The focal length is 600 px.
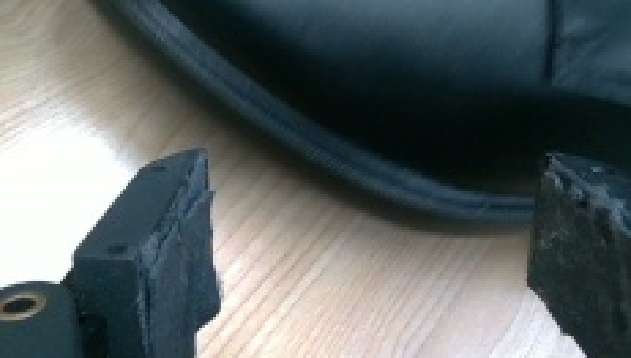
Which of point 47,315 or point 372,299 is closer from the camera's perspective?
point 47,315

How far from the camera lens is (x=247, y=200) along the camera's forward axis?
0.191 metres

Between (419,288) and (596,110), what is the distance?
8.1cm

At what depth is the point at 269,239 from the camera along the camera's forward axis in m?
0.189

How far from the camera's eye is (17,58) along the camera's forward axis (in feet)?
0.592

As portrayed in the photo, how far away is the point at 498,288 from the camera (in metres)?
0.213

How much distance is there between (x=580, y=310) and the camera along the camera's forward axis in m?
0.090

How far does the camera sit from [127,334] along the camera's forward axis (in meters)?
0.072

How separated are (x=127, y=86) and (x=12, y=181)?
4.6cm

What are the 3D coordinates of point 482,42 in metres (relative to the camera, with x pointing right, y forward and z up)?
(0.043, 0.155, 0.035)

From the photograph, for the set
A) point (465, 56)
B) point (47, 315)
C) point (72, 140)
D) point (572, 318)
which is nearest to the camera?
point (47, 315)

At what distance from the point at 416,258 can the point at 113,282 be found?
0.149m

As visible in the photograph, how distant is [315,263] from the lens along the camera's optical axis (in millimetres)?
191

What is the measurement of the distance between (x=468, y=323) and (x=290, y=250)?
68mm

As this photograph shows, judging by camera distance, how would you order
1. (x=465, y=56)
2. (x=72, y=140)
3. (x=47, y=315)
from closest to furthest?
(x=47, y=315), (x=465, y=56), (x=72, y=140)

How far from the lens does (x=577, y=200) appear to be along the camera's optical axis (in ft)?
0.294

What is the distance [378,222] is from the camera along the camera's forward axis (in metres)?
0.205

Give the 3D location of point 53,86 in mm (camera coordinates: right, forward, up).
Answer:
(-80, 181, 28)

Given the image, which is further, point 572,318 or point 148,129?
point 148,129

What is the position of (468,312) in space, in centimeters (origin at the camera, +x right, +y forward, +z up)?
(5.3, 20.5, -4.7)

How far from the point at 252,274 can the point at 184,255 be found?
0.098 metres

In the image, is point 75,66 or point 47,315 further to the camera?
point 75,66
